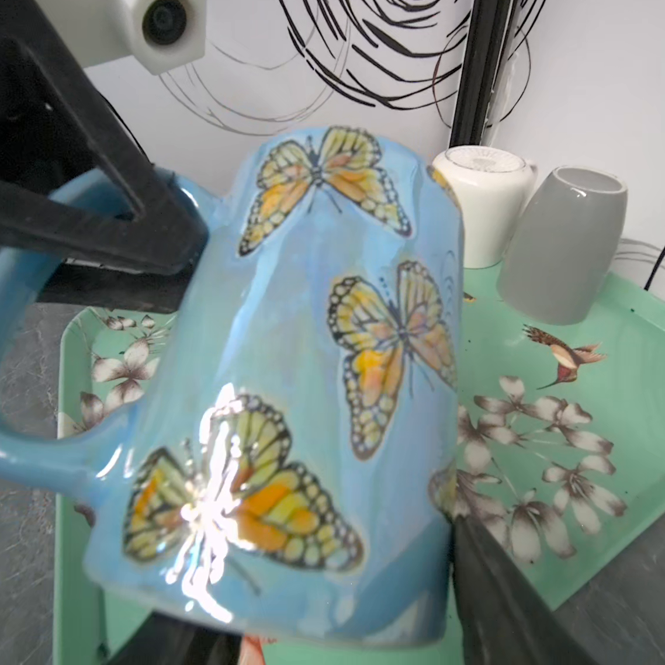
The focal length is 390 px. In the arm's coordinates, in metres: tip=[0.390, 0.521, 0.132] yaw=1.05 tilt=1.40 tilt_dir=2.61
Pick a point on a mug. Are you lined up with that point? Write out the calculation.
Mug: at (254, 481)
Where the gripper would land if it went straight down: (345, 535)
Error right in the image ~ -0.017 m
Error up in the image ~ -0.009 m (measured in the arm's xy plane; from this camera angle, the point appears above the landing spot)
Image right, in the arm's axes = (cos(yaw), sin(yaw)) = (cos(1.05), sin(1.05)) = (0.498, 0.867)
Image up, in the arm's axes = (-sin(yaw), cos(yaw)) = (-0.867, 0.498)
Move = error right * image right + error up * image up = -0.017 * (0.498, 0.867) + (-0.009) * (-0.867, 0.498) = (-0.001, -0.019) m
Target = tip + move = (0.390, 0.521) + (-0.001, -0.019) = (0.389, 0.502) m
Distance to move = sqrt((-0.001)**2 + (-0.019)**2) = 0.019 m
Lined up (within 0.02 m)? 0.019 < 0.02, so yes
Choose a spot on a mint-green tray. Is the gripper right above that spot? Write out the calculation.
Mint-green tray: at (660, 408)
Where the gripper would land if it went straight down: (345, 535)
Error right in the image ~ 0.222 m
Error up in the image ~ 0.132 m
Image right, in the arm's axes = (cos(yaw), sin(yaw)) = (cos(1.05), sin(1.05)) = (0.498, 0.867)
Image up, in the arm's axes = (-sin(yaw), cos(yaw)) = (-0.867, 0.498)
Move = error right * image right + error up * image up = 0.222 * (0.498, 0.867) + 0.132 * (-0.867, 0.498) = (-0.004, 0.258) m
Target = tip + move = (0.390, 0.521) + (-0.004, 0.258) = (0.386, 0.779) m
Distance to move = sqrt((-0.004)**2 + 0.258**2) = 0.258 m
Lined up (within 0.02 m)? 0.258 >= 0.02, so no
